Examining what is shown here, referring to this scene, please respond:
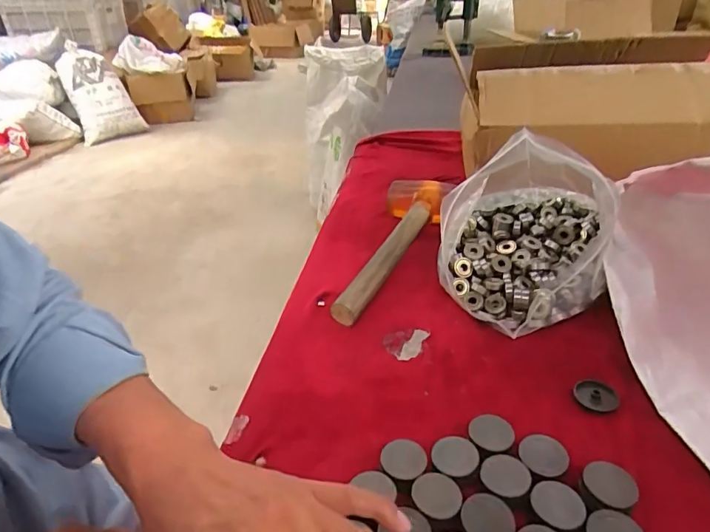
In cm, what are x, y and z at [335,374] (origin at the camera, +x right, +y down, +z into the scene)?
(-1.8, 9.7, 42.1)

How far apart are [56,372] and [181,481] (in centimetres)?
14.2

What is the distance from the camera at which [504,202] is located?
1.853 feet

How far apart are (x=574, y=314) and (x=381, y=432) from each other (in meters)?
0.228

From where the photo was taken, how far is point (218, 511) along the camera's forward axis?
24.8 centimetres

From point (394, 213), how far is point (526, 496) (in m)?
0.436

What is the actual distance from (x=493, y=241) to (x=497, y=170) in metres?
0.081

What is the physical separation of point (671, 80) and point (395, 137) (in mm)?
462

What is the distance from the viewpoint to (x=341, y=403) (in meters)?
0.395

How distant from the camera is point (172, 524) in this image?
245mm

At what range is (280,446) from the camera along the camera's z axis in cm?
36.5

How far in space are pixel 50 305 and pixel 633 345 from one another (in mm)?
473

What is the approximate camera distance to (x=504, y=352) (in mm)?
437

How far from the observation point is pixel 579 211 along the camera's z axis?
550 mm

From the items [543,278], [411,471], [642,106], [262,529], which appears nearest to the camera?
[262,529]

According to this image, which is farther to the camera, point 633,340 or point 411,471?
point 633,340

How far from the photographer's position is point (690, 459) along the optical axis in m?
0.335

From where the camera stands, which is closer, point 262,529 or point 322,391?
point 262,529

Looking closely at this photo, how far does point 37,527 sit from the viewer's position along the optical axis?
349mm

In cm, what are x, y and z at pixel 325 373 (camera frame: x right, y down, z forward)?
(-2.6, 9.7, 42.2)

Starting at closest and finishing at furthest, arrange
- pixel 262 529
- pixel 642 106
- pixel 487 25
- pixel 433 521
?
pixel 262 529 < pixel 433 521 < pixel 642 106 < pixel 487 25

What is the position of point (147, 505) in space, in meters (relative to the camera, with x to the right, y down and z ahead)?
(-0.114, 0.132, 0.257)
